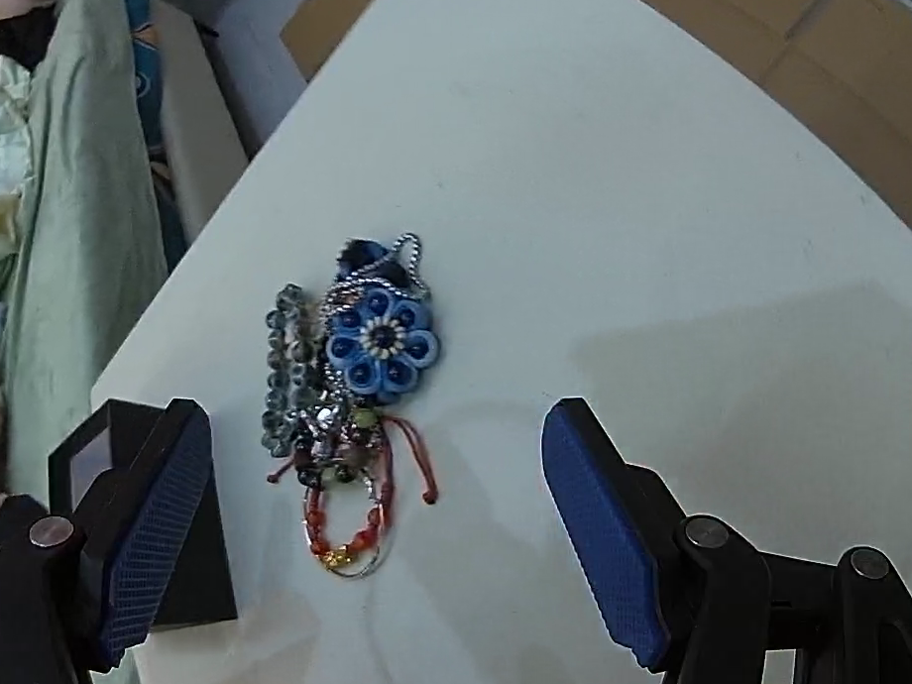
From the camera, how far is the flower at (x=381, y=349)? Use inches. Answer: 8.3 in
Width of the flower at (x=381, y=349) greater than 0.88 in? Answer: Yes
